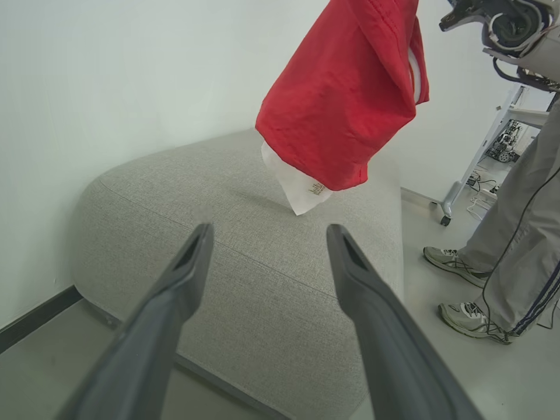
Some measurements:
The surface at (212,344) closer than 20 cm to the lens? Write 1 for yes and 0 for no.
0
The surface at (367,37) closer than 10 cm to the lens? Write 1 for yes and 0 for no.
0
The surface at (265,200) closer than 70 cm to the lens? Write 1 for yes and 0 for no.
1
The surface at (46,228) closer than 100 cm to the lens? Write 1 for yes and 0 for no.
1
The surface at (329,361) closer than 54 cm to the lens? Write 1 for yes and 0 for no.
1
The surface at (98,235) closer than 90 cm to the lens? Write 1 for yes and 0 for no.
1
